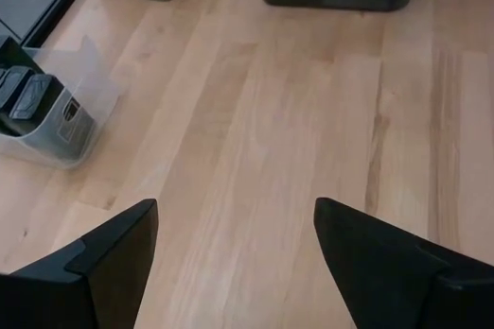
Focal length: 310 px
**Question:** Across and up/down, how far is the dark bin at 375,3 from where the TCP is pointing?
[A] right by 19 cm / down by 11 cm
[B] left by 19 cm / up by 11 cm
[C] right by 19 cm / up by 11 cm
[D] left by 19 cm / down by 11 cm
**Answer:** C

**Question:** What's the remaining forward stroke to the dark bin at 375,3?
[A] 30 cm
[B] 47 cm
**Answer:** A

